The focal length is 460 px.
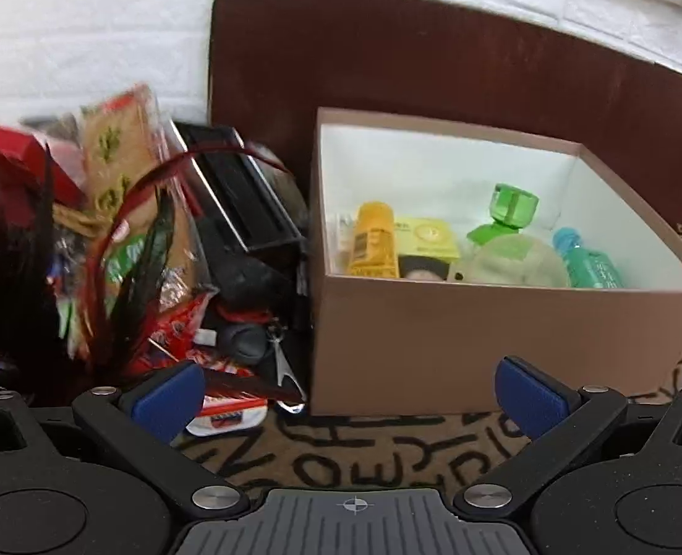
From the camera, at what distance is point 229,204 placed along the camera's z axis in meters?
0.353

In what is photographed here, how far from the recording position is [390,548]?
0.174 feet

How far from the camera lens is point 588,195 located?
441 mm

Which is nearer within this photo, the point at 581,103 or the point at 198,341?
the point at 198,341

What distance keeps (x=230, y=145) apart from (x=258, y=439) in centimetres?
26.0

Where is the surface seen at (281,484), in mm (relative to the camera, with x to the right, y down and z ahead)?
(-35, 122, 252)

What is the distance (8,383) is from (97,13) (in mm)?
405

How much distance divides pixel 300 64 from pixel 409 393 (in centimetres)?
32.7

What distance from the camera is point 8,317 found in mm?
158

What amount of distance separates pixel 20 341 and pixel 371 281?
16.5cm

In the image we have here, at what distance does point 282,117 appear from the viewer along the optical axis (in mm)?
456

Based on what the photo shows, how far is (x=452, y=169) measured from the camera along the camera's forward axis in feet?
1.526

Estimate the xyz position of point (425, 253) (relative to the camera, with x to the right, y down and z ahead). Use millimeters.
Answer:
(78, -21, 423)

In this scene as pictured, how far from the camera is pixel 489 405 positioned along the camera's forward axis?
302 mm

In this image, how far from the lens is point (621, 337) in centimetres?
26.7

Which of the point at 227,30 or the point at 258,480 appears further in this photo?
the point at 227,30

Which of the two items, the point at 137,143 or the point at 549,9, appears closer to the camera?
the point at 137,143

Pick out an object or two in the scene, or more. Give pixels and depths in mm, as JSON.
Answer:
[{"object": "box", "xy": [507, 334], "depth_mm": 251}, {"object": "dark brown board", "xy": [457, 62], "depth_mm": 426}]
